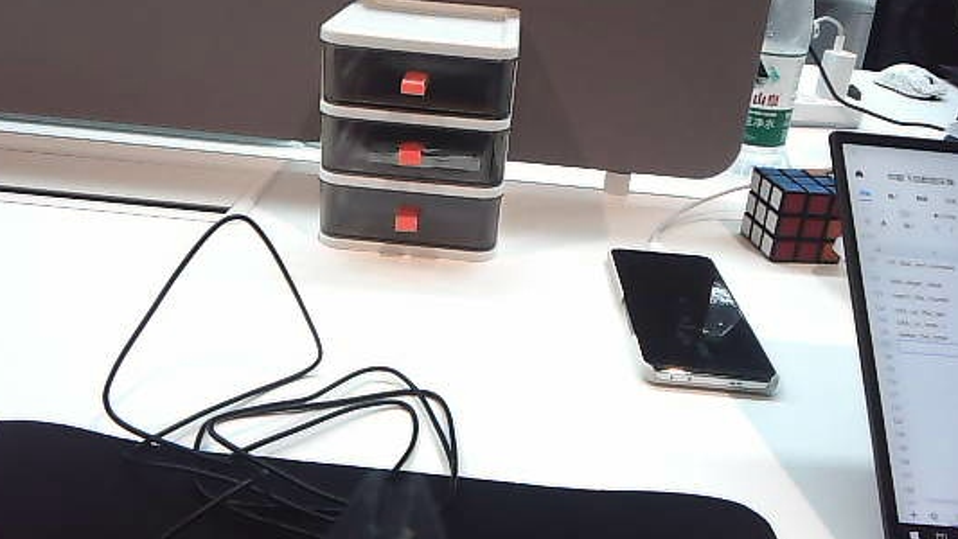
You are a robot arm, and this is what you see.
How much more forward travel do the fingers need to be level with the phone at pixel (692, 322) in cm? Answer in JSON. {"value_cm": 33.2}
Is the phone at pixel (692, 322) left or right of the gripper, and by how much in cm? Answer in JSON. Use signs: + is right. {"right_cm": 13.8}
